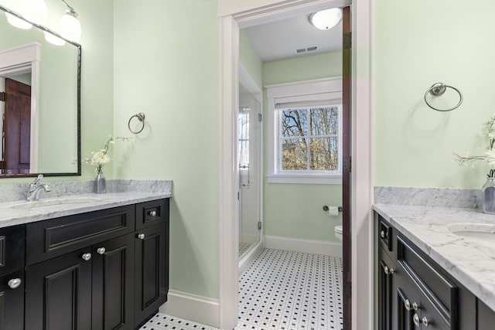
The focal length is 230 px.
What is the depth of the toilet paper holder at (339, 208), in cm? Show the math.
Edges: (322, 207), (342, 208)
True size ≈ 24.7 cm
Size in pixels = √((342 - 322)² + (208 - 207)²) = 20 px
Depth = focal length × true size / size in pixels = 230 × 24.7 / 20 = 284.1 cm
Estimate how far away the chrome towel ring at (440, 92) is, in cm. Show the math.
Edges: (423, 97), (463, 97)
True size ≈ 20.5 cm
Size in pixels = 463 - 423 = 40 px
Depth = focal length × true size / size in pixels = 230 × 20.5 / 40 = 117.9 cm
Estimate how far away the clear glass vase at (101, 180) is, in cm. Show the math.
Edges: (100, 170), (101, 193)
True size ≈ 16.6 cm
Size in pixels = √((101 - 100)² + (193 - 170)²) = 23 px
Depth = focal length × true size / size in pixels = 230 × 16.6 / 23 = 166.0 cm
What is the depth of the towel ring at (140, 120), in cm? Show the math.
Edges: (136, 113), (136, 134)
True size ≈ 16.5 cm
Size in pixels = 134 - 113 = 21 px
Depth = focal length × true size / size in pixels = 230 × 16.5 / 21 = 180.7 cm
